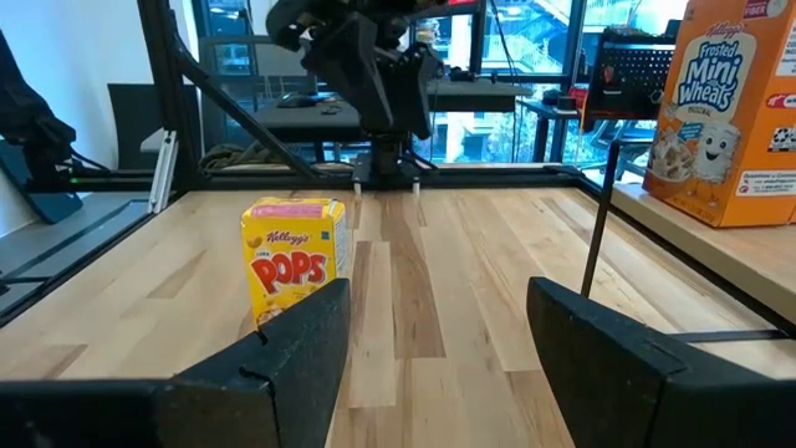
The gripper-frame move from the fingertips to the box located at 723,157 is 16 cm right, 1 cm up and 12 cm forward.
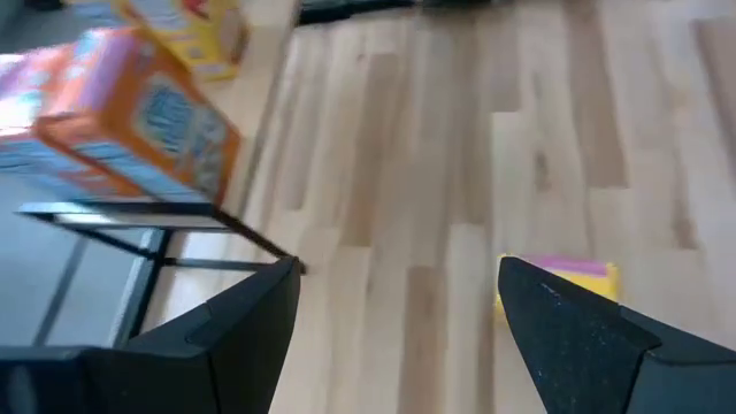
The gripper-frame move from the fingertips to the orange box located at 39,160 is 23 cm left, 0 cm up and 14 cm forward.
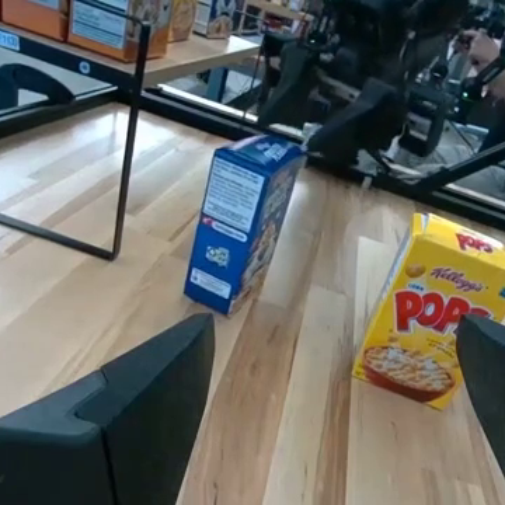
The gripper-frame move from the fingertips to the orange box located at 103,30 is 14 cm left, 10 cm up and 24 cm forward.
